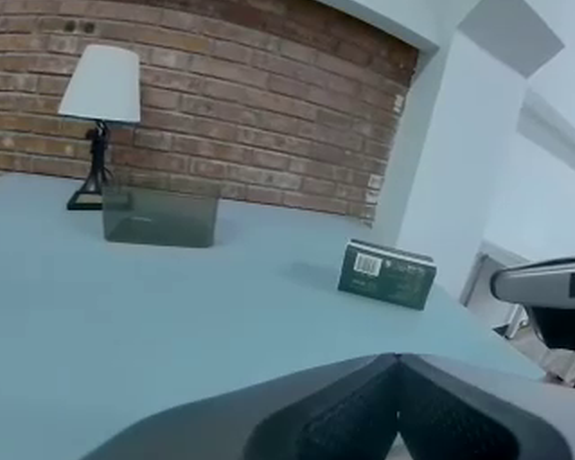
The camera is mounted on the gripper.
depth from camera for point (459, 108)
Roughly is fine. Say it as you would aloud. Seventy-one centimetres.
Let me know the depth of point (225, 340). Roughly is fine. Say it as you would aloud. Thirty-three centimetres.
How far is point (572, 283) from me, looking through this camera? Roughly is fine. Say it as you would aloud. Eleven centimetres.
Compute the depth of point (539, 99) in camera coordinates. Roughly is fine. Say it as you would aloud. Seventy-nine centimetres.
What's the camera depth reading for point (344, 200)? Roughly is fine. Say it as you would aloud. Ninety-eight centimetres.
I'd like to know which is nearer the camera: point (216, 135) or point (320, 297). Point (320, 297).
